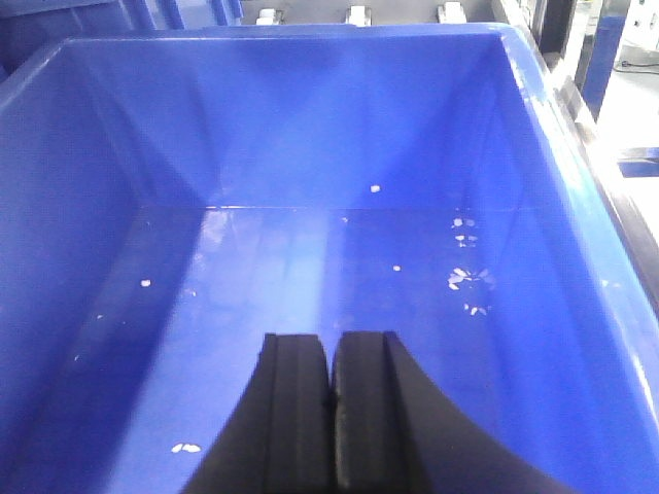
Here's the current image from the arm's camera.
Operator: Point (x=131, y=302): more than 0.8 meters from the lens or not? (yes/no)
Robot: No.
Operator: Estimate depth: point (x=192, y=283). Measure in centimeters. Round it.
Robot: Looks like 44 centimeters.
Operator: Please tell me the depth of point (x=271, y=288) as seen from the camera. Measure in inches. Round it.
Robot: Approximately 17 inches.
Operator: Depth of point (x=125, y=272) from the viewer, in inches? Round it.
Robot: Somewhere near 18 inches.
